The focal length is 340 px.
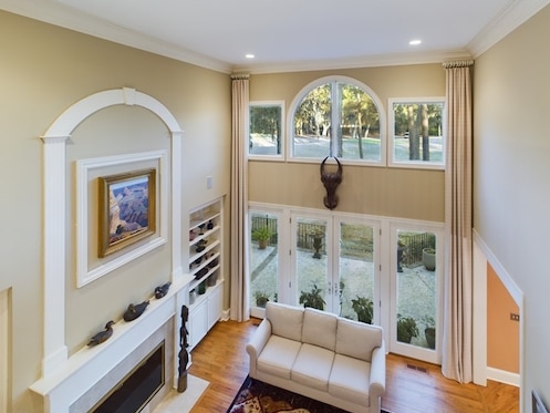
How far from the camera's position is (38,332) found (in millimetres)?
2825

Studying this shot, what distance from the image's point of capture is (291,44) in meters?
4.24

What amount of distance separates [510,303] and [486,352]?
2.49 feet

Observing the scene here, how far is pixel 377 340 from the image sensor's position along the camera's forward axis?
4277 mm

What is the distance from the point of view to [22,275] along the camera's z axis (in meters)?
2.72

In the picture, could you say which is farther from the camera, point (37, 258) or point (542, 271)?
point (37, 258)

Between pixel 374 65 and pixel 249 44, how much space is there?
1891 mm

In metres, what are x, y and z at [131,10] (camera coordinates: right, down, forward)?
(-1.22, -1.66, 3.10)

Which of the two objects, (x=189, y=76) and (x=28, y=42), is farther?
(x=189, y=76)

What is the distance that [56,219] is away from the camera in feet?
9.70

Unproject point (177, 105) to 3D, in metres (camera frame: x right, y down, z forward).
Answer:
(-1.24, -1.27, 4.55)

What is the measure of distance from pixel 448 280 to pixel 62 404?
4605mm

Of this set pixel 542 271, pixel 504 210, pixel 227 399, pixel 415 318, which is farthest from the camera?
pixel 415 318

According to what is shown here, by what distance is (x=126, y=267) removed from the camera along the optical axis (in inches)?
149

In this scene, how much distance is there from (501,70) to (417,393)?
3986 millimetres

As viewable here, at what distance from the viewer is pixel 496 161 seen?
3467mm

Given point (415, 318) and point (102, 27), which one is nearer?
point (102, 27)

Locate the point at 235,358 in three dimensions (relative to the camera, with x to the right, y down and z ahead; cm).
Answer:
(-60, 233, 514)

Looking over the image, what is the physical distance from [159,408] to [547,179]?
15.3 feet

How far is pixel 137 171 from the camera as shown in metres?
3.87

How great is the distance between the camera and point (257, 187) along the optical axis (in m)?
5.98

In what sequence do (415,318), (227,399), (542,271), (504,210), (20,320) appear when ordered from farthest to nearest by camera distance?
(415,318) > (227,399) > (504,210) > (20,320) > (542,271)

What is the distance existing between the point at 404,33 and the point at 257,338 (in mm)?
4086
